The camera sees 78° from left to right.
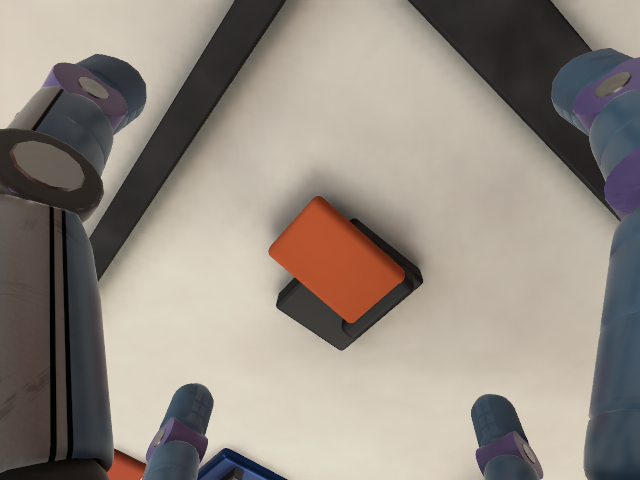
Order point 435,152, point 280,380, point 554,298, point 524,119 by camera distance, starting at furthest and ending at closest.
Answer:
point 280,380, point 554,298, point 435,152, point 524,119

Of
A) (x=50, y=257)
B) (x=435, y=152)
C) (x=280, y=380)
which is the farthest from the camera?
(x=280, y=380)

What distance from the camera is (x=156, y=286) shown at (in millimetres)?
276

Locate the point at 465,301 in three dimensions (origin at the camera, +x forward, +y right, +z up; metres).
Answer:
(0.269, 0.099, -0.042)

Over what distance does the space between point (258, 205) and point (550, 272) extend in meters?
0.191

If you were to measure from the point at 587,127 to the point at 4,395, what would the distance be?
0.134 metres

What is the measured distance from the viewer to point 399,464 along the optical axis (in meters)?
0.356

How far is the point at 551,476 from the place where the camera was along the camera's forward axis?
35.2cm

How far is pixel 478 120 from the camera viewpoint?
213 mm

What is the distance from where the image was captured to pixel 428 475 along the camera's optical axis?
36.1cm

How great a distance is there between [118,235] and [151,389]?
15.2 centimetres

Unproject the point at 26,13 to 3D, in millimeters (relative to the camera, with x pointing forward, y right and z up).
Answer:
(200, -148, 114)

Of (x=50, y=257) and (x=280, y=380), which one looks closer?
(x=50, y=257)

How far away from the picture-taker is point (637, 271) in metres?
0.062

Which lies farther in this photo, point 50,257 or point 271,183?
point 271,183

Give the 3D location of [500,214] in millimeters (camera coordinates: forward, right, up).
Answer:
(238, 108, 15)

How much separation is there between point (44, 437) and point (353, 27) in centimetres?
20.2

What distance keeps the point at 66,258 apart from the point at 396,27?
0.185 meters

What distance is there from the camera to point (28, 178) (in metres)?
0.072

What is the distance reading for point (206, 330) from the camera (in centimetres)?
29.3

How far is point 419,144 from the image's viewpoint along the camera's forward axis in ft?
0.723

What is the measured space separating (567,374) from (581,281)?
0.275 feet
